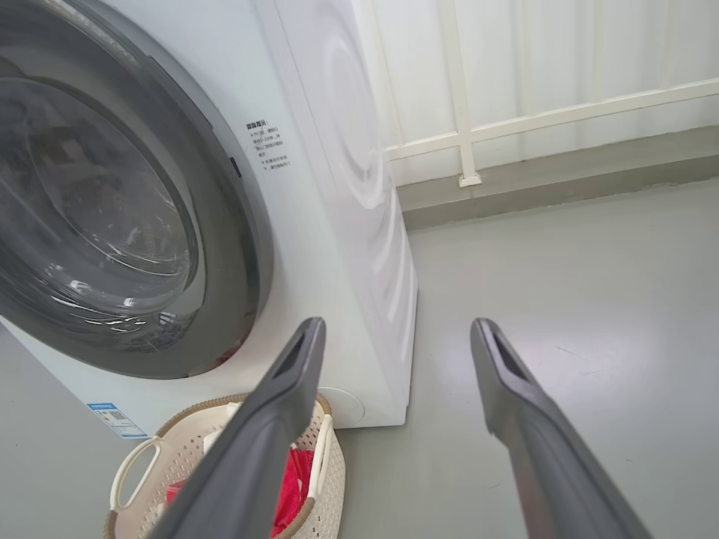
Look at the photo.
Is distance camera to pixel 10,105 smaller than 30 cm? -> no
